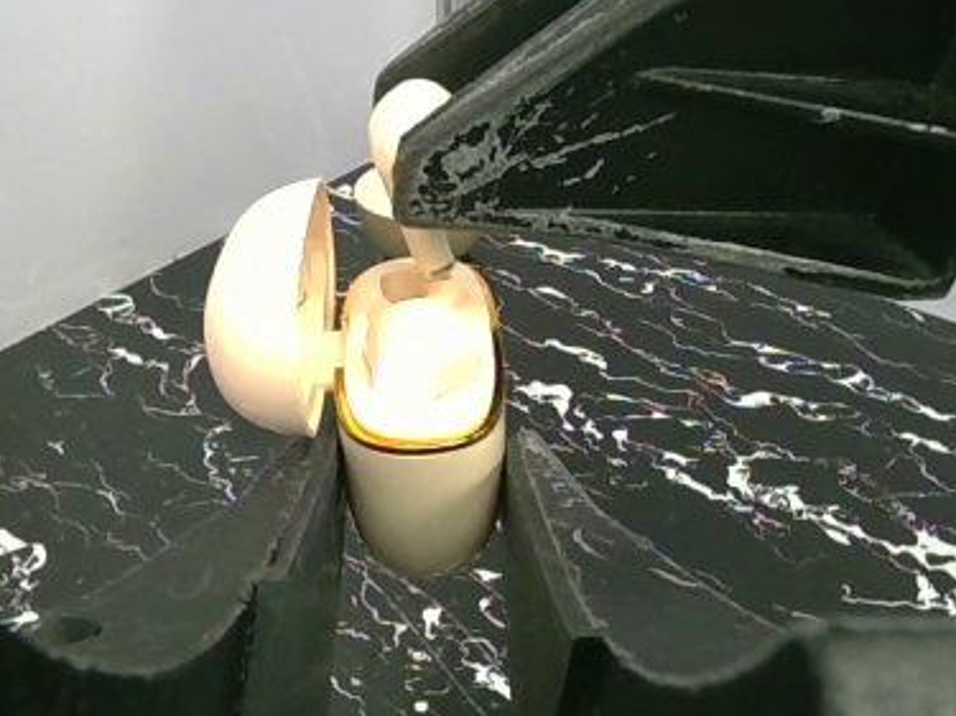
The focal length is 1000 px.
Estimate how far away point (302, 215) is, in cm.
13.6
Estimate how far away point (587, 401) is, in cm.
68.3
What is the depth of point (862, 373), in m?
0.70
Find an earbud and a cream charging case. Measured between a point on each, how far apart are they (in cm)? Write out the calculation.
Earbud: pixel (414, 100), depth ≈ 14.3 cm
Cream charging case: pixel (409, 365), depth ≈ 13.1 cm
Gap across the image ≈ 3.8 cm
Depth gap = 14.3 − 13.1 = 1.2 cm
Distance = √(gap across the image² + depth gap²) = √(3.8² + 1.2²) = 4.0 cm
